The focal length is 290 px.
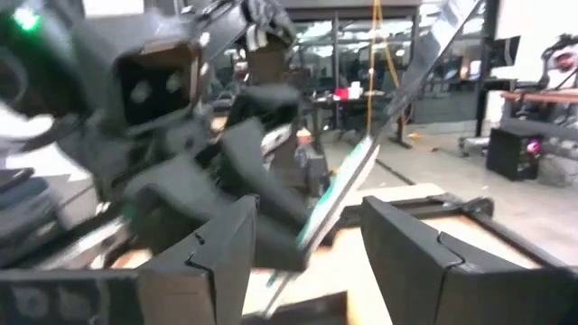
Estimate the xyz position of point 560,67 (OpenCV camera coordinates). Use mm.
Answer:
(2804, -955, 2985)

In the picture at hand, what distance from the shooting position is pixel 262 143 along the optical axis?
0.163m

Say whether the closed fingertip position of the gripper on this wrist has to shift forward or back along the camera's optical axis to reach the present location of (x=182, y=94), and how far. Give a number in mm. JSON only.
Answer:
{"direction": "forward", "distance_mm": 47}

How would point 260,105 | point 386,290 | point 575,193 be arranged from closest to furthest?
point 386,290, point 260,105, point 575,193

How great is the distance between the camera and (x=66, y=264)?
11.5 centimetres

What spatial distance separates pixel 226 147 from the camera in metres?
0.150

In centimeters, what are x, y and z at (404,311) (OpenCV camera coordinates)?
(3.1, 4.1, 7.8)

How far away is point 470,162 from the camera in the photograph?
11.332 ft

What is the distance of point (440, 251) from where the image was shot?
0.066 m

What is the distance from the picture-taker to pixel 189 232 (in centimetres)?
13.0

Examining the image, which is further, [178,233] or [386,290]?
[178,233]

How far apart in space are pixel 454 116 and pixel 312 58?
2.584 metres

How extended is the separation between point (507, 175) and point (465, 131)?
2.122 m

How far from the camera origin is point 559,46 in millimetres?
2975

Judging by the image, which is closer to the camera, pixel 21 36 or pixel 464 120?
pixel 21 36

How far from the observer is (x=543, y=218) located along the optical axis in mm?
2179

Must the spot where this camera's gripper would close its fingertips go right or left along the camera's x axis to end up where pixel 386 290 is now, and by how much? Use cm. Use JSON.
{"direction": "right", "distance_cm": 1.9}

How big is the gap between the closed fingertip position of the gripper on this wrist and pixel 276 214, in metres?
0.031

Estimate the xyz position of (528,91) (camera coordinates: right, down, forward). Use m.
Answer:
(2.558, -0.728, 3.074)

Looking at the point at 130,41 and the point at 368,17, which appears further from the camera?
the point at 368,17

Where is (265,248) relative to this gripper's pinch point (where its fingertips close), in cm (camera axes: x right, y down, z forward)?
(-1.9, 1.8, 1.2)

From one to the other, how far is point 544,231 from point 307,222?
104.29 inches

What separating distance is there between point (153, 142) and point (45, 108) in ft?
0.229

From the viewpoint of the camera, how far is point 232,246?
0.232 ft

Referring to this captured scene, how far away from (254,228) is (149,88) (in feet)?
0.299

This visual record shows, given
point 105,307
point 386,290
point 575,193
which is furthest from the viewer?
point 575,193

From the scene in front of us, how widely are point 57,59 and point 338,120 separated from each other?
4558 millimetres
